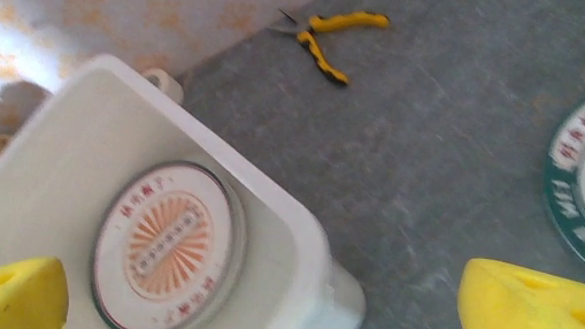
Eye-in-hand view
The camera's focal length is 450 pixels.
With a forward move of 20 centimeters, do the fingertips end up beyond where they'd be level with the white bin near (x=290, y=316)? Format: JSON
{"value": true}
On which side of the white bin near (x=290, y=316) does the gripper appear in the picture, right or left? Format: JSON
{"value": "left"}
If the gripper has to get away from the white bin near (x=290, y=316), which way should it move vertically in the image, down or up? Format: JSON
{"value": "up"}
